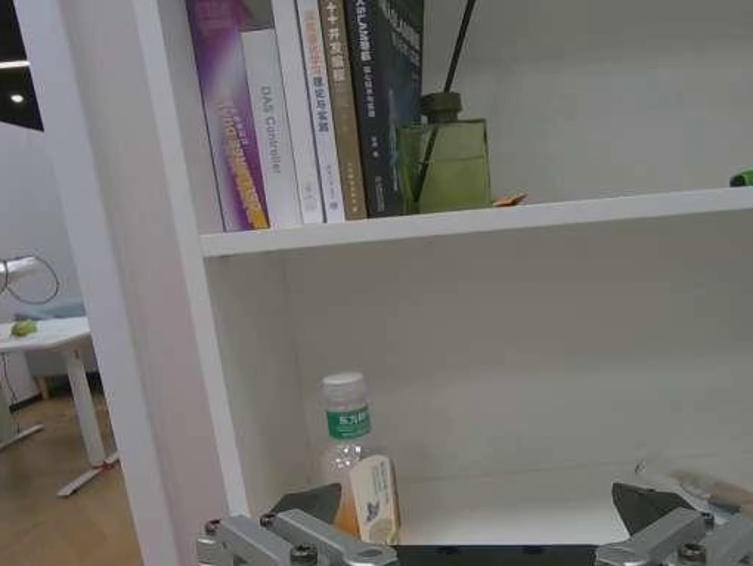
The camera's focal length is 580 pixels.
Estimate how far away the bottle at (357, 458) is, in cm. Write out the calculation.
Physical span ≈ 6.2 cm
Edges: (322, 465), (386, 454)
Apparent span = √((386 − 322)² + (465 − 454)²) = 65 px
Depth = focal length × physical span / apparent span = 580 × 6.2 / 65 = 55.3 cm
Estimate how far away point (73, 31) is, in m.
0.67
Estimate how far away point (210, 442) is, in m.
0.79
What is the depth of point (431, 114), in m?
0.58
